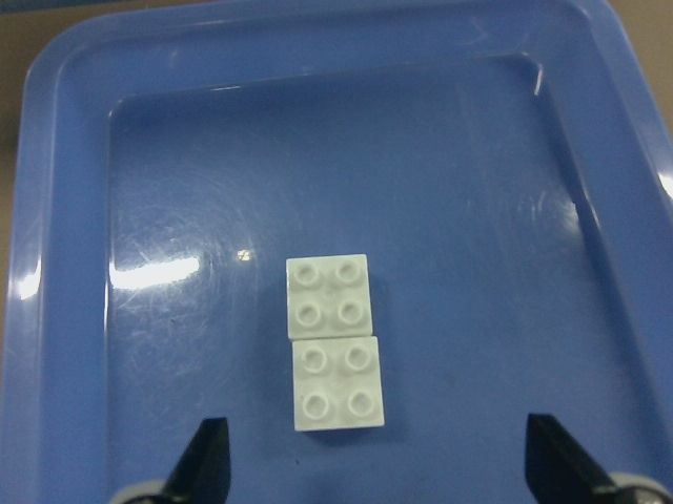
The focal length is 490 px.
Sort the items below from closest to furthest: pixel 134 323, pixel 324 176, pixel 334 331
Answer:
pixel 334 331, pixel 134 323, pixel 324 176

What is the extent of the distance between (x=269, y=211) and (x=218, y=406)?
8.7cm

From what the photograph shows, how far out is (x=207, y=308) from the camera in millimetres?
208

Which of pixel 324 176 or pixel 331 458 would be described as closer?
pixel 331 458

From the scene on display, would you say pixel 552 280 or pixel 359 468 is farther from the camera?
pixel 552 280

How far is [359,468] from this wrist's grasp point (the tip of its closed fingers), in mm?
38

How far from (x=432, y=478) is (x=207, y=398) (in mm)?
94

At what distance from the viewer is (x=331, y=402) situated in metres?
0.177

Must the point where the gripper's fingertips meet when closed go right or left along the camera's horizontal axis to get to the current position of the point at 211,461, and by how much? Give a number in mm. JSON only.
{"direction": "left", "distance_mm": 45}

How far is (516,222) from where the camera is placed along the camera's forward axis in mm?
222

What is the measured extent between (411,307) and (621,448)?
98 millimetres

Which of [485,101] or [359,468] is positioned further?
[485,101]

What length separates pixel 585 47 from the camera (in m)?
0.225

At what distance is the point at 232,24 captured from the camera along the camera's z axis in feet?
0.732

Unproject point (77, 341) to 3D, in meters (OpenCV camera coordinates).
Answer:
(-0.104, 0.037, 0.190)

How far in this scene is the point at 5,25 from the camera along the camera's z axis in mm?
262

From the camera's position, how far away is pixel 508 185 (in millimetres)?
228

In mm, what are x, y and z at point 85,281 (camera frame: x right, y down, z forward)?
(-107, 14, 202)

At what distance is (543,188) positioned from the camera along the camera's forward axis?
0.228 m

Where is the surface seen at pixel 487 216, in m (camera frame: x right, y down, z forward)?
(0.066, -0.015, 0.223)

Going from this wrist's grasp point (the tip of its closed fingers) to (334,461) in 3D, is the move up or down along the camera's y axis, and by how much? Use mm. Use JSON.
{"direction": "down", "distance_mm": 23}

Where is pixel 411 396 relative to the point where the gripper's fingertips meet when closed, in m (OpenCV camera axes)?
(0.017, 0.000, 0.037)

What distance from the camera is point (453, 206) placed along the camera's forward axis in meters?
0.225

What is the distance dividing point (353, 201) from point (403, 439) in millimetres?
105

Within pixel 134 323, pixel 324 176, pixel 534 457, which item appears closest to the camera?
pixel 534 457

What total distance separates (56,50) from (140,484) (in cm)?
18.9

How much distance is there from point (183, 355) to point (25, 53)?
188mm
